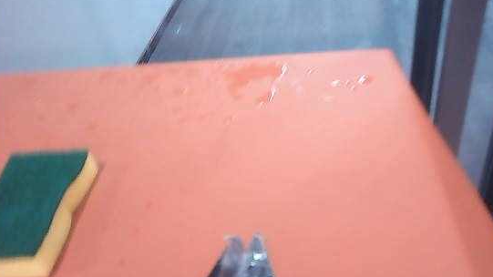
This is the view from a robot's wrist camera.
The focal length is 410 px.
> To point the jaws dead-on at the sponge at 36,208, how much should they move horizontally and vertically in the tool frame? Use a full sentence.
Aligning the claw with the sponge at 36,208 in the end effector's frame takes 0.184 m to the left and 0.166 m down.
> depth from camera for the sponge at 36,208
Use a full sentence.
The distance from the camera to the sponge at 36,208 is 0.316 m.
